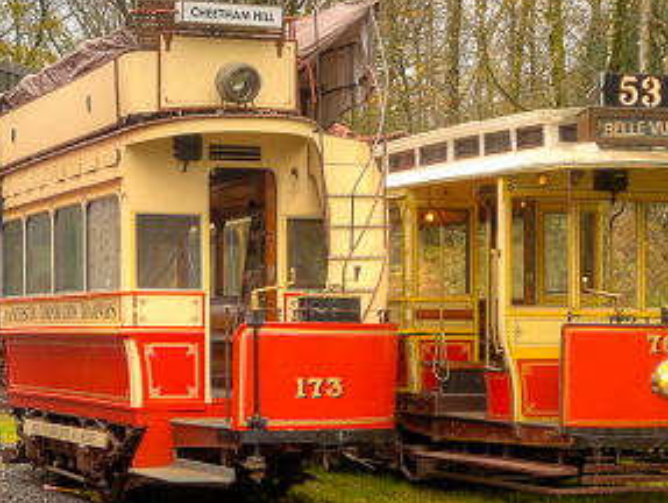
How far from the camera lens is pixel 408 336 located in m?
13.9

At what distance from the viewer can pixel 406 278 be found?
1392cm

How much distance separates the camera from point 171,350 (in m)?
12.2

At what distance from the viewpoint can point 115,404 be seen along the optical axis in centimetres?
1252

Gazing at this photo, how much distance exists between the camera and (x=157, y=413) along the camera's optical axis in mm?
12136

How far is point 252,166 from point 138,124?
115cm

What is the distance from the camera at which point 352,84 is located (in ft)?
45.1

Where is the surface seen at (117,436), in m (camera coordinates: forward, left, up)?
(12.85, 1.99, -1.70)

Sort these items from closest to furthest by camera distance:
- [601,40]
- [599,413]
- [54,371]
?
1. [599,413]
2. [54,371]
3. [601,40]

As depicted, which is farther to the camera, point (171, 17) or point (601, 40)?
point (601, 40)

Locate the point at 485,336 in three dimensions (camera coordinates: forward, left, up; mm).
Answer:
(13213, -1397, -791)

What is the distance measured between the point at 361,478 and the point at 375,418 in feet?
9.74

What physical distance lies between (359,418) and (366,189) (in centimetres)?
233

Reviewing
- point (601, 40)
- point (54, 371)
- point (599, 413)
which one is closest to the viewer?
point (599, 413)

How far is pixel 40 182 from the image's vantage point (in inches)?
579

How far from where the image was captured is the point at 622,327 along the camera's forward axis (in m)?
11.7

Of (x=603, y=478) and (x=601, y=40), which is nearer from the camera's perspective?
(x=603, y=478)

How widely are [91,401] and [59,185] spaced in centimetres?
231

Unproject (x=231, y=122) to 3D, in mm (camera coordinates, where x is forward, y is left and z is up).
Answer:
(12065, 873, 1095)

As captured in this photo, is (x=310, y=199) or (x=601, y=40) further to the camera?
(x=601, y=40)

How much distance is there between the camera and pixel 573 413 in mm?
11582

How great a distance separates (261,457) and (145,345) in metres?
1.46

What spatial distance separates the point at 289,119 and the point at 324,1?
39.6 feet
